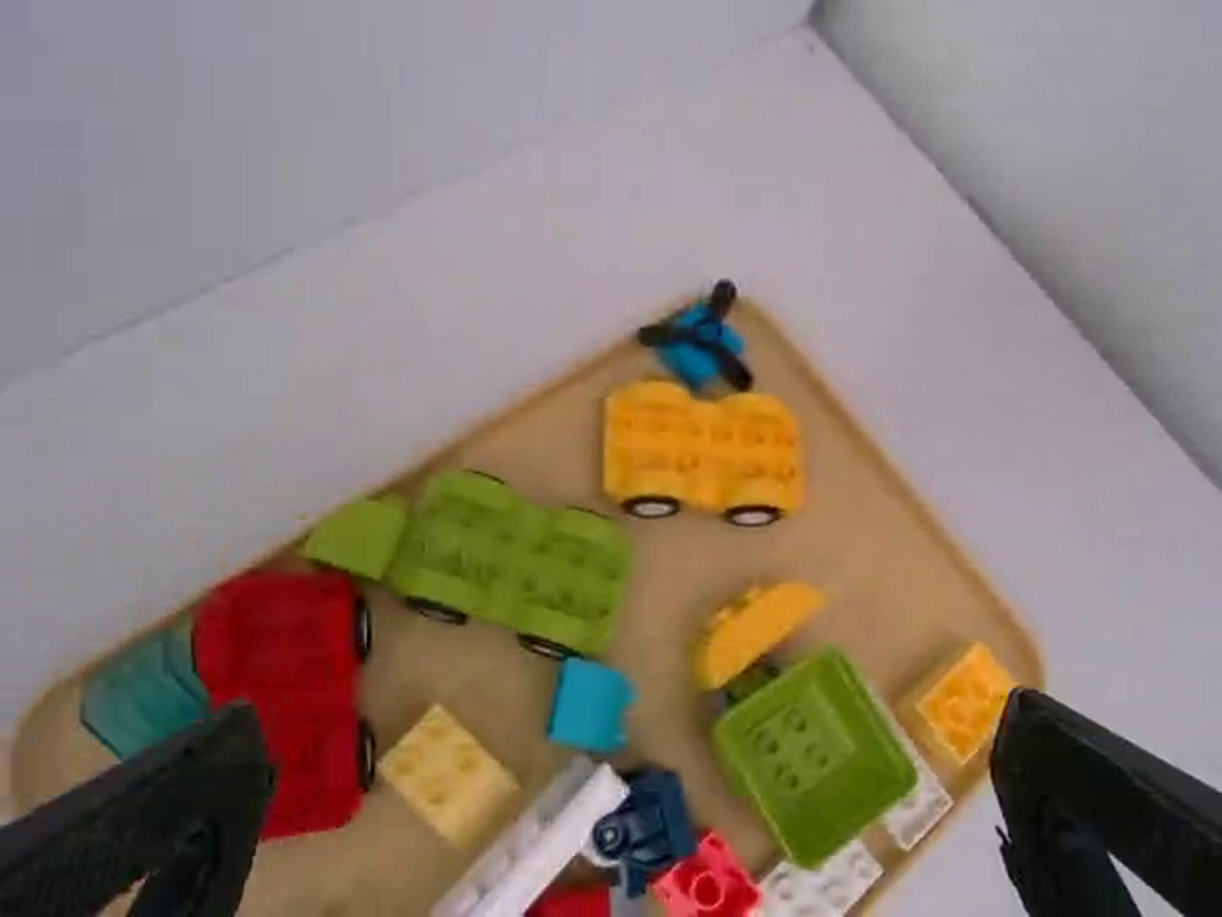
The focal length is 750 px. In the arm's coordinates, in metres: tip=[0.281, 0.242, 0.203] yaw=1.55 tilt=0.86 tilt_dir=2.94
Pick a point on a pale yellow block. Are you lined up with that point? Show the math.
Pale yellow block: pixel (449, 772)
Spot straight below the gripper: (512, 760)
Gap right in the picture ~ -0.025 m
Gap up in the picture ~ -0.005 m
Picture right, in the arm's axes = (cos(yaw), sin(yaw)) = (cos(1.55), sin(1.55)) = (0.021, 1.000)
Picture up, in the arm's axes = (-sin(yaw), cos(yaw)) = (-1.000, 0.021)
Move = gap right * picture right + gap up * picture up = -0.025 * (0.021, 1.000) + (-0.005) * (-1.000, 0.021) = (0.004, -0.025) m
Goal = tip + move = (0.281, 0.242) + (0.004, -0.025) = (0.285, 0.217) m
Length of the move = sqrt(0.004**2 + (-0.025)**2) = 0.025 m
Lined up (within 0.02 m)? 0.025 >= 0.02, so no
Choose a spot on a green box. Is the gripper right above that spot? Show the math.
Green box: pixel (816, 759)
Spot straight below the gripper: (512, 760)
Gap right in the picture ~ 0.125 m
Gap up in the picture ~ 0.000 m
Picture right, in the arm's axes = (cos(yaw), sin(yaw)) = (cos(1.55), sin(1.55)) = (0.021, 1.000)
Picture up, in the arm's axes = (-sin(yaw), cos(yaw)) = (-1.000, 0.021)
Move = gap right * picture right + gap up * picture up = 0.125 * (0.021, 1.000) + 0.000 * (-1.000, 0.021) = (0.003, 0.125) m
Goal = tip + move = (0.281, 0.242) + (0.003, 0.125) = (0.284, 0.367) m
Length of the move = sqrt(0.003**2 + 0.125**2) = 0.125 m
Lined up (within 0.02 m)? 0.125 >= 0.02, so no
